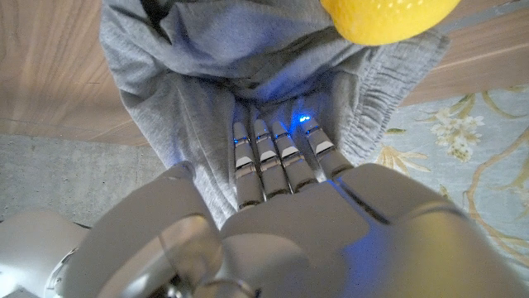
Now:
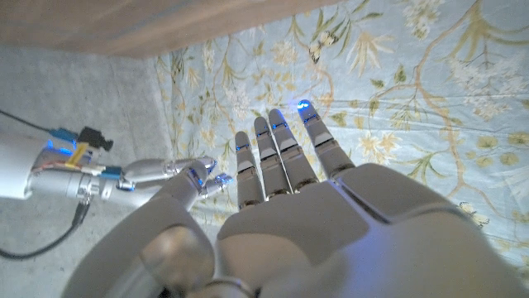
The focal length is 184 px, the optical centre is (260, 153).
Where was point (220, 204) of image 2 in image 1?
out of view
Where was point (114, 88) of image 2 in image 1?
[134, 174]
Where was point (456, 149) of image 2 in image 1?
out of view
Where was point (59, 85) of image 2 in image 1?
[83, 171]
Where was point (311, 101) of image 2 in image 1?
hidden
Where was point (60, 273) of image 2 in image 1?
out of view
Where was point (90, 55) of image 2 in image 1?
[122, 146]
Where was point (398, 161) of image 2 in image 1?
out of view
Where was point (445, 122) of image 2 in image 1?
out of view
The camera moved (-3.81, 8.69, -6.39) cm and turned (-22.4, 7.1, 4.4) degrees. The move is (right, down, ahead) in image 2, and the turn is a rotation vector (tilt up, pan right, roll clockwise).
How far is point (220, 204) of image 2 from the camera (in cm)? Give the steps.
Same point in image 1: out of view, so can't triangulate
Depth ≈ 96.3 cm
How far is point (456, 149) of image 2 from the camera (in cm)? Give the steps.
Same point in image 1: out of view, so can't triangulate
Depth ≈ 46.2 cm
